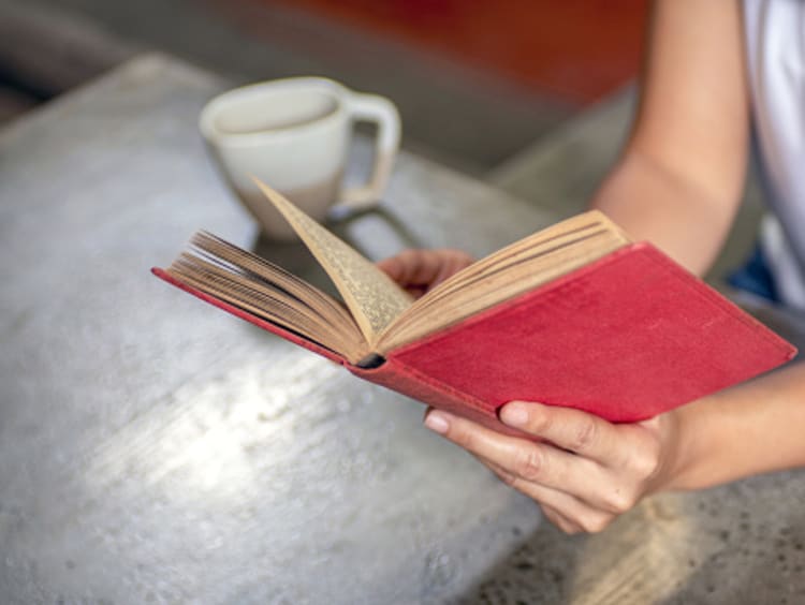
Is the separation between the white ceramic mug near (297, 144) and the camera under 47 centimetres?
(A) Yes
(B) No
(B) No
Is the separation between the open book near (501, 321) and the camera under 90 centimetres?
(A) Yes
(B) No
(A) Yes
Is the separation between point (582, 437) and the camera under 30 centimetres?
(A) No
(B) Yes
(A) No
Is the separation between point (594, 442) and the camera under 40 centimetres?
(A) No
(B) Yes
(A) No
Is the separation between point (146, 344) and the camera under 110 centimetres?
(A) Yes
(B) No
(A) Yes
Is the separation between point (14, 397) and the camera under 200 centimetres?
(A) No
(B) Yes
(B) Yes
